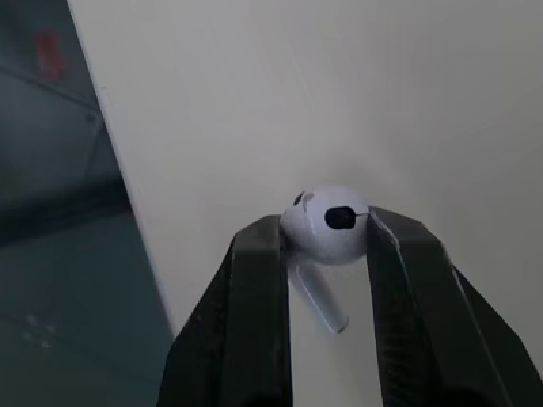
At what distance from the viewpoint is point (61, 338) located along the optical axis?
84.9 centimetres

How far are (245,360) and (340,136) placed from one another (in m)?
0.083

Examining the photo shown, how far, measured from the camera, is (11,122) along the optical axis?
2.617 ft

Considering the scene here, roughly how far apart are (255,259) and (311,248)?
20 millimetres

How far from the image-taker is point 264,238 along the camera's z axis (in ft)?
0.271

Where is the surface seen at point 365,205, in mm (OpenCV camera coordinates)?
(17, 0, 95)

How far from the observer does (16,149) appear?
80.4 cm

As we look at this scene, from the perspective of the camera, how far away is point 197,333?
6.9 cm

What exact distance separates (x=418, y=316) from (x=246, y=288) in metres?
0.023

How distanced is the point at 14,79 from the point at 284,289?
83.4cm

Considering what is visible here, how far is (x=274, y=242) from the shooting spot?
81mm

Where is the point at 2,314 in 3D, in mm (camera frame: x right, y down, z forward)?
(-433, 177, 861)

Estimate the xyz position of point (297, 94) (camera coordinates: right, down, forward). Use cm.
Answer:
(0.7, -2.8, 13.5)

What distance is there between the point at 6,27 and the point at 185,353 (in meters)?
0.850

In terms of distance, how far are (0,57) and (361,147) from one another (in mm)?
802

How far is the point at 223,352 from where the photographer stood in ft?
0.216

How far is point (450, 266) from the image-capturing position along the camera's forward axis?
75 mm

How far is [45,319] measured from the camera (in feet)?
2.780
